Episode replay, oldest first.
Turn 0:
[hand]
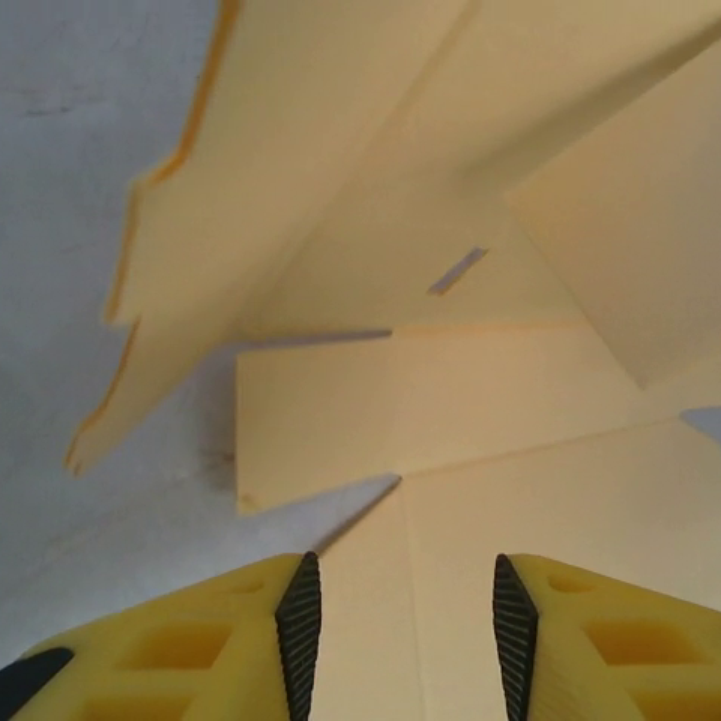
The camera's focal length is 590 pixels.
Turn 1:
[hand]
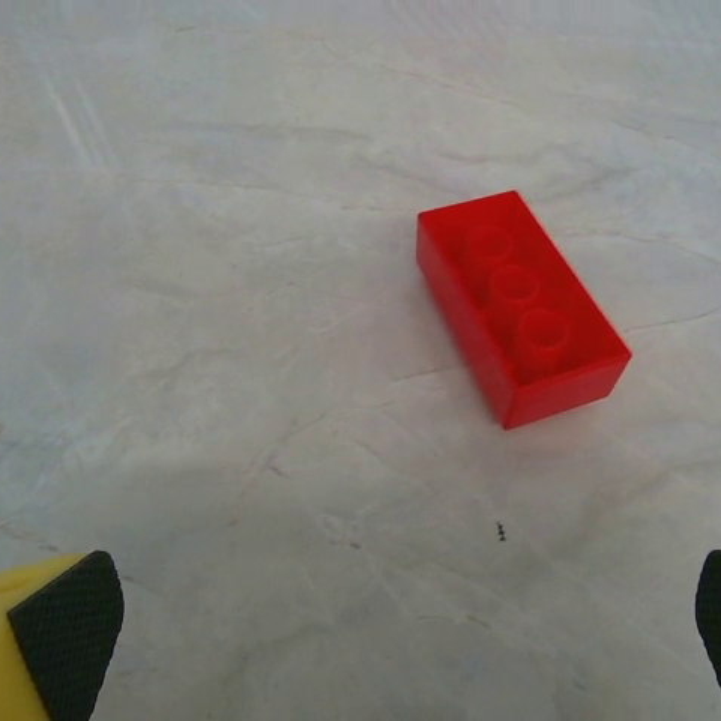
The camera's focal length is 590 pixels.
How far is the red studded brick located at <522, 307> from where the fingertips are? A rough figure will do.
0.08m

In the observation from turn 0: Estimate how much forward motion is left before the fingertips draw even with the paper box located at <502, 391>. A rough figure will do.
0.09m

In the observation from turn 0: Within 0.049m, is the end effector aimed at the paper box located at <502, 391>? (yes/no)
yes

